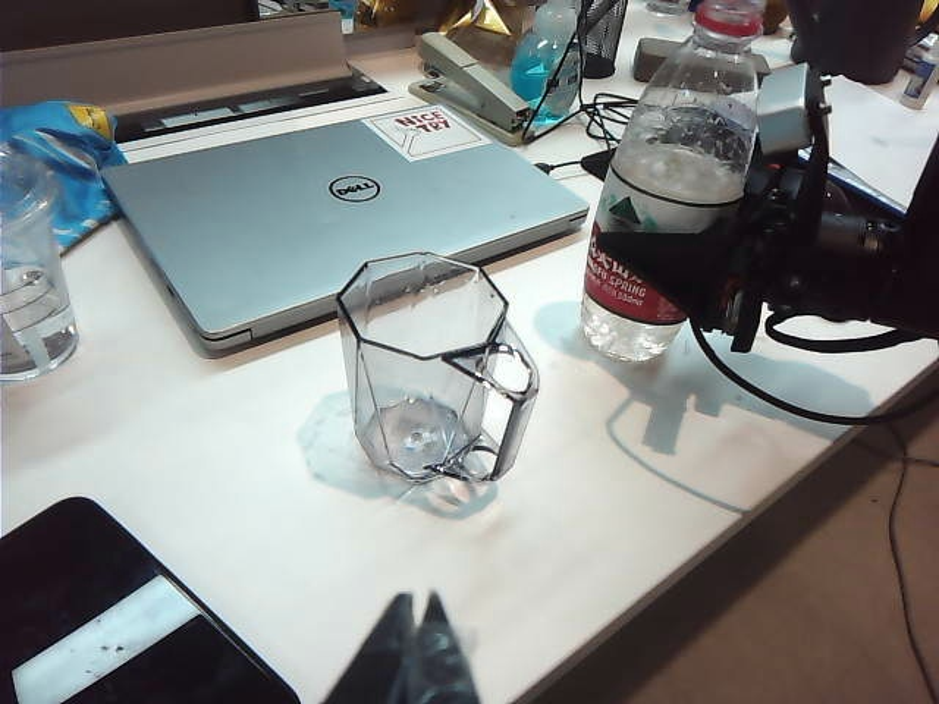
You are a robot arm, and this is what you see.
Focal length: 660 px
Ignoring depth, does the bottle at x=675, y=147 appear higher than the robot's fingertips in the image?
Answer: yes
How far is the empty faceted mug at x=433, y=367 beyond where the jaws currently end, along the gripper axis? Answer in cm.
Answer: 19
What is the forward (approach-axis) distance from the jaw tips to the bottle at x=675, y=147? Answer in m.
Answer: 0.29
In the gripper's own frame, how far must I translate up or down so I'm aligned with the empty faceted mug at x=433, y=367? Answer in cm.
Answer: 7 down
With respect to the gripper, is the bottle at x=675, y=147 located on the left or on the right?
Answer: right
